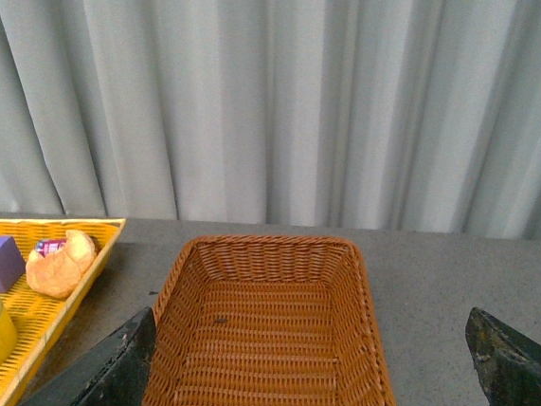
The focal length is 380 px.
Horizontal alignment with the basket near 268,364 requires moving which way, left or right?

left

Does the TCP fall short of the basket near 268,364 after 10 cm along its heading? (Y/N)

Y

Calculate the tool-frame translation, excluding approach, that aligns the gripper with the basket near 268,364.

left: 1.3 cm; down: 26.4 cm

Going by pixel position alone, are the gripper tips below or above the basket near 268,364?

above

